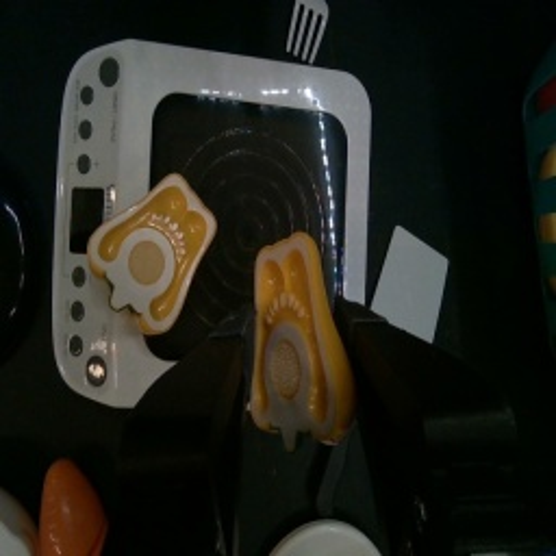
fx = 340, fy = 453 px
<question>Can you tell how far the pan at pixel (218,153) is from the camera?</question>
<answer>21.4 cm</answer>
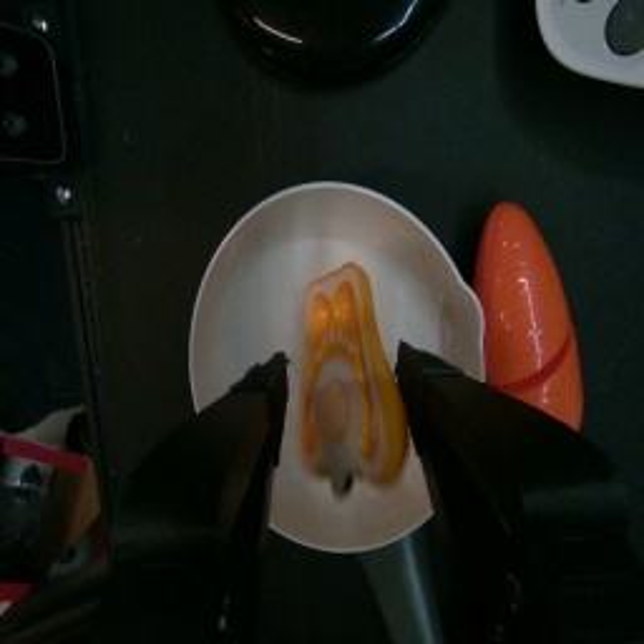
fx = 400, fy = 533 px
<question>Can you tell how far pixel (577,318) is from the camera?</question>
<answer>15.9 cm</answer>
